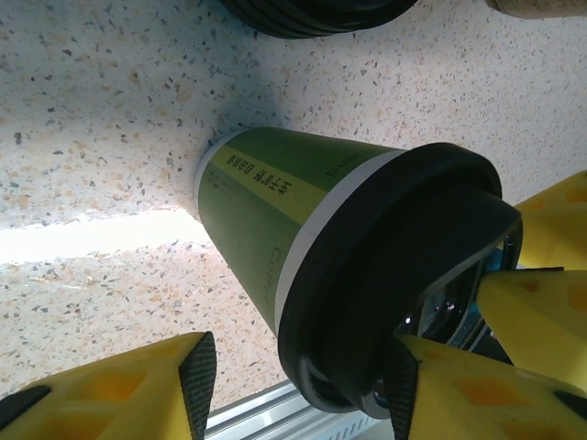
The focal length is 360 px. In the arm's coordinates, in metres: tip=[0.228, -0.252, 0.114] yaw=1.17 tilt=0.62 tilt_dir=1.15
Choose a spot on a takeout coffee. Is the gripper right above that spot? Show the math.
Takeout coffee: at (266, 211)
Spot straight below the gripper: (298, 350)
Gap right in the image ≈ 0.008 m, after correcting for the viewing angle (in raw pixels, the point is left of the landing spot)
Gap up in the image ≈ 0.026 m
Image right, in the arm's axes = (cos(yaw), sin(yaw)) = (cos(1.17), sin(1.17)) = (0.390, 0.921)
Image up, in the arm's axes = (-sin(yaw), cos(yaw)) = (-0.921, 0.390)
Move = gap right · image right + gap up · image up = 0.008 · (0.390, 0.921) + 0.026 · (-0.921, 0.390) = (-0.021, 0.018) m
Goal = tip + move = (0.228, -0.252) + (-0.021, 0.018) = (0.207, -0.234) m
Distance to move = √((-0.021)² + 0.018²) = 0.028 m
Lined up (within 0.02 m)? 0.028 ≥ 0.02, so no
